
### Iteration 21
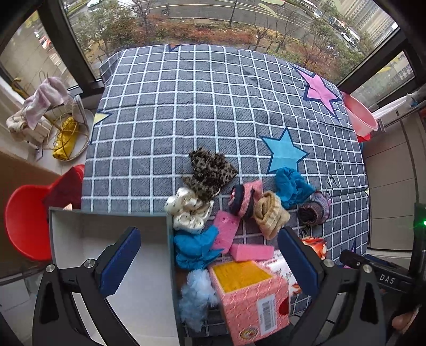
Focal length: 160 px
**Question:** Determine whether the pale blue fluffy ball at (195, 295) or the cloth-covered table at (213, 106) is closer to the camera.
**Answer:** The pale blue fluffy ball

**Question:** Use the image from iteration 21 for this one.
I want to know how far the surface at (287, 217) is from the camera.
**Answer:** 0.265 meters


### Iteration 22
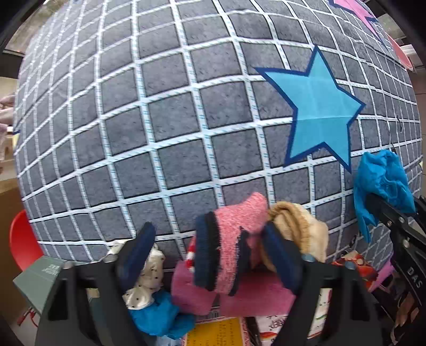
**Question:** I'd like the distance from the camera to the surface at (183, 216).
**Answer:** 0.165 meters

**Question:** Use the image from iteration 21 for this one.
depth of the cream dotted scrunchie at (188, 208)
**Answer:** 0.248 meters

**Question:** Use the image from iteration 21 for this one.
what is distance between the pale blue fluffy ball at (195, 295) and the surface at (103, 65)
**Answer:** 0.680 meters


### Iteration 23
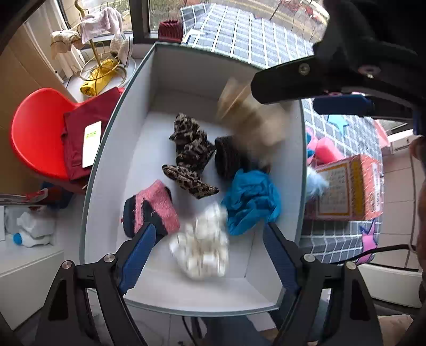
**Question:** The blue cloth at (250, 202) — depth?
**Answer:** 0.183 meters


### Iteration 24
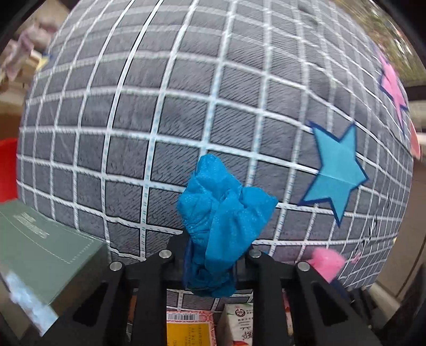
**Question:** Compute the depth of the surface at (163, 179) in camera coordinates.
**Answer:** 0.118 meters

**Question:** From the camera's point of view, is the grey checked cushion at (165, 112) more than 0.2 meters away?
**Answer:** No

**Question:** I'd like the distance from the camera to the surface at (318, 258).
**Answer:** 0.137 meters

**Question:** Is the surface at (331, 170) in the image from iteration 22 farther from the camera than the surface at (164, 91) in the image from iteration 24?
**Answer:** Yes


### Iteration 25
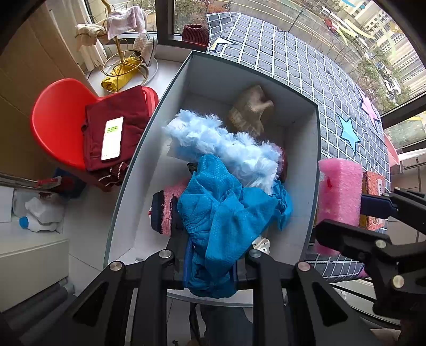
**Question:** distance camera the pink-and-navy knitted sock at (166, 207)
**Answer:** 0.180 meters

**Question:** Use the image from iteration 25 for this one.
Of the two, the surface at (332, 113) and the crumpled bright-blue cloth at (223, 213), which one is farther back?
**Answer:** The surface at (332, 113)

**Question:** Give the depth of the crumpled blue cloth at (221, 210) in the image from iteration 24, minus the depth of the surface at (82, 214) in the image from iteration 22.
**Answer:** -0.082 meters

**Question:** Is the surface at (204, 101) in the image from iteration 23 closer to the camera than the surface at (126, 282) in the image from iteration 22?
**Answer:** No

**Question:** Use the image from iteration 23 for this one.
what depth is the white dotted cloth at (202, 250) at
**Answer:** 0.177 meters

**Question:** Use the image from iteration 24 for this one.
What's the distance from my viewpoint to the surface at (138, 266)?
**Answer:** 0.069 meters

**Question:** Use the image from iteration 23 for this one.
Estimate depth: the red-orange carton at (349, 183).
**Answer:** 0.139 meters

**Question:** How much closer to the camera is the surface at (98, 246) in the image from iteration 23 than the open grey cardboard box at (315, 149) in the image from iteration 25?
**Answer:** 0.049 meters

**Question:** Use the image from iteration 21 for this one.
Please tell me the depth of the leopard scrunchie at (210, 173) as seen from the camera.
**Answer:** 0.265 meters

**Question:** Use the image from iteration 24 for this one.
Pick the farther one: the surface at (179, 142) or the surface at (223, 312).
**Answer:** The surface at (223, 312)

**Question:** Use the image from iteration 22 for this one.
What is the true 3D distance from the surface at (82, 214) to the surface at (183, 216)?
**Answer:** 0.148 meters

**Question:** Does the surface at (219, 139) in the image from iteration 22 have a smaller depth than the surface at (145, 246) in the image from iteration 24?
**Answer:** No

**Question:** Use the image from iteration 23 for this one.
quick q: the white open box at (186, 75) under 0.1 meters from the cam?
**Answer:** No

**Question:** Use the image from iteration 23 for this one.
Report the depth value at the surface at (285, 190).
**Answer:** 0.180 meters

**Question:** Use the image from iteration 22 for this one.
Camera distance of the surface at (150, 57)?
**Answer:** 0.125 meters

